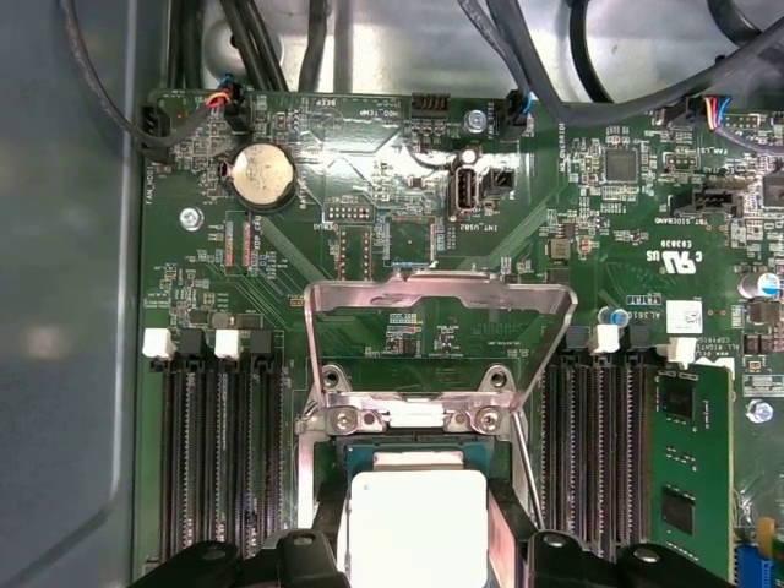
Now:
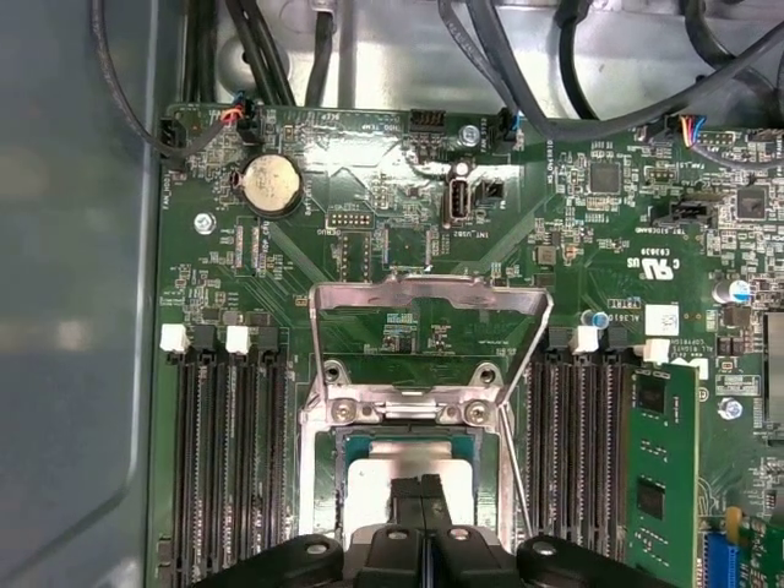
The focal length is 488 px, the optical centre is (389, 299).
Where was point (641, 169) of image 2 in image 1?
[659, 156]
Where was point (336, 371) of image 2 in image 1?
[335, 377]
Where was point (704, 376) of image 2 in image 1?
[733, 377]
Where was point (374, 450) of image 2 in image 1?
[378, 461]
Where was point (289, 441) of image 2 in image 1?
[286, 453]
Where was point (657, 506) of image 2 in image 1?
[685, 518]
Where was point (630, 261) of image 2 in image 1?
[649, 254]
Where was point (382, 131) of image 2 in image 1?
[382, 117]
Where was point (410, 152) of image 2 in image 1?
[412, 140]
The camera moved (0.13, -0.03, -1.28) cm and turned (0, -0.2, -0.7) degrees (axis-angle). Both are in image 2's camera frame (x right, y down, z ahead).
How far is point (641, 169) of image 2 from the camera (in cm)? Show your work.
In image 1: (659, 156)
Lens distortion: small
Corrected for the turn = (659, 156) rotated by (0, 0.2, 0.7) degrees = (663, 159)
Parallax in x = 663 - 641 = 22 px
Pixels from centre = 663 - 389 = 274 px
Depth = (focal length × move right - pixels from centre × move ahead) / parallax = (488 × 0.13 - 274 × (-1.28)) / 22 = (63.44 - (-350.72)) / 22 = 414.16 / 22 = 18.8 cm
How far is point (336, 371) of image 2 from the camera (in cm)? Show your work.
In image 1: (335, 377)
Lens distortion: small
Corrected for the turn = (335, 377) rotated by (0, 0.2, 0.7) degrees = (336, 376)
Parallax in y = 376 - 371 = 5 px, too small to triangulate
Depth by eye ≈ 17.3 cm
